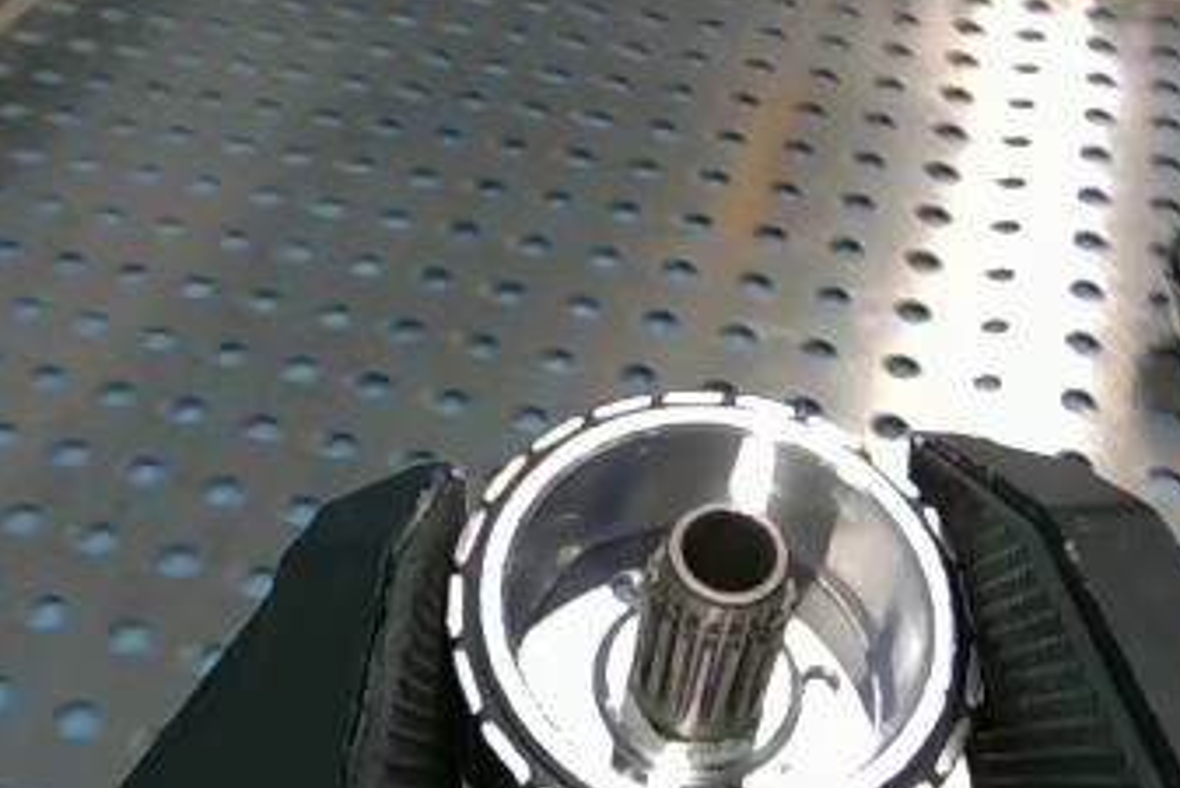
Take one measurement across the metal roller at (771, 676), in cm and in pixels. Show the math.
True span ≈ 3.1 cm
Endpoints: (472, 711), (969, 653)
Apparent span = √((969 − 472)² + (711 − 653)²) = 500 px
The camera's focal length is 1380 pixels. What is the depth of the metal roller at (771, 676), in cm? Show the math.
Depth = focal length × true span ÷ apparent span = 1380 × 3.1 ÷ 500 = 8.6 cm
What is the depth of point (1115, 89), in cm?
32.8
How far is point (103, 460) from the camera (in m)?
0.251
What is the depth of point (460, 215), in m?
0.299
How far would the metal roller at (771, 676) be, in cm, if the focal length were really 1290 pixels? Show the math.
Depth = focal length × true span ÷ apparent span = 1290 × 3.1 ÷ 500 = 8.0 cm
